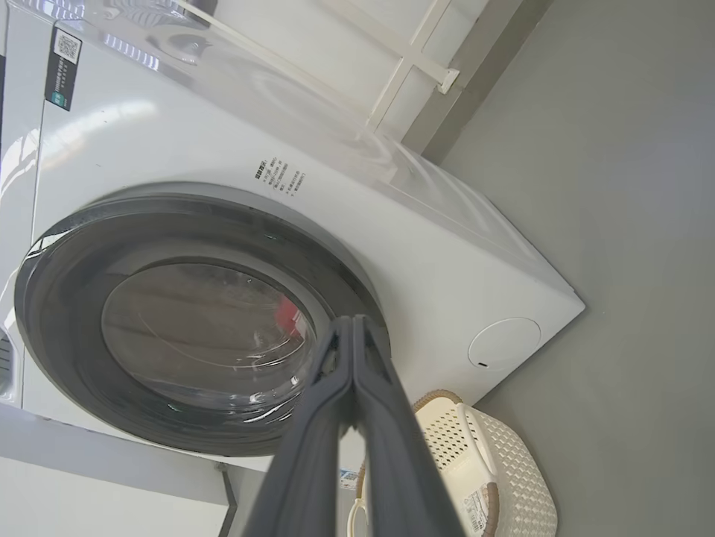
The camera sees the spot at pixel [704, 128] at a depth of 47.3 cm.
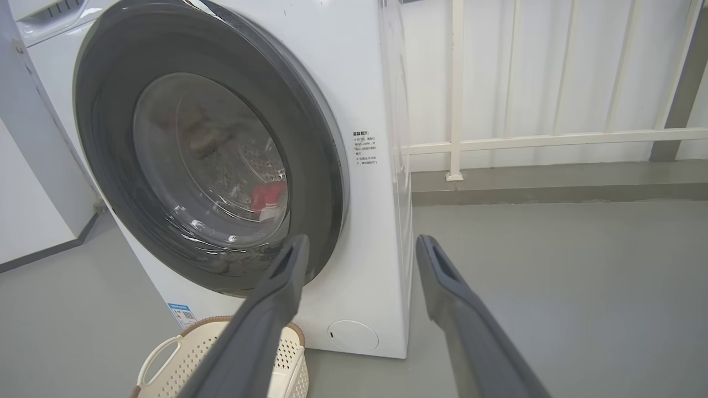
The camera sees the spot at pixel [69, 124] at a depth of 43.8 cm.
